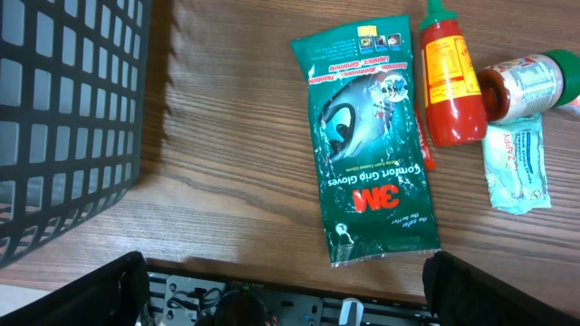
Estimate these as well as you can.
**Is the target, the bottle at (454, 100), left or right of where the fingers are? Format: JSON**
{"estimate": "right"}

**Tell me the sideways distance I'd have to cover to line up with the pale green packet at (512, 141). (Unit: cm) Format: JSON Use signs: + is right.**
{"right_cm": 26.2}

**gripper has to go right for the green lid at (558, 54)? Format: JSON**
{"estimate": true}

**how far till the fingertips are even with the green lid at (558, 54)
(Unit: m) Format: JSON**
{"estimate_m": 0.264}

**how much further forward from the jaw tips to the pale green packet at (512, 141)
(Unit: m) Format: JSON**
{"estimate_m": 0.251}

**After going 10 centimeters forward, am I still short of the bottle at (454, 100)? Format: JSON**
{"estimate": true}

